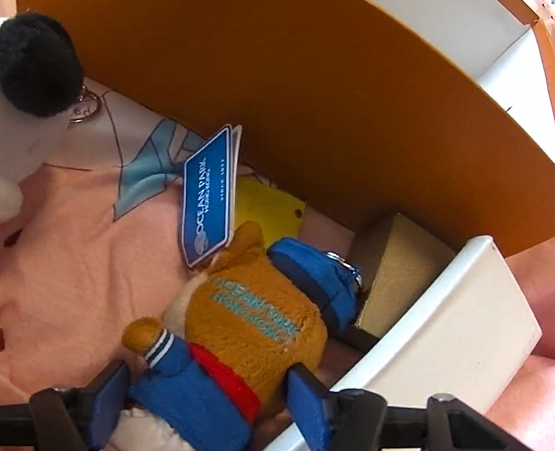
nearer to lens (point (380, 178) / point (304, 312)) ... Point (304, 312)
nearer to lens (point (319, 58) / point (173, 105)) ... Point (319, 58)
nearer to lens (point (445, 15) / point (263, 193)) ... Point (263, 193)
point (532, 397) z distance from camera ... 18 cm
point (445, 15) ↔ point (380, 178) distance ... 21 cm
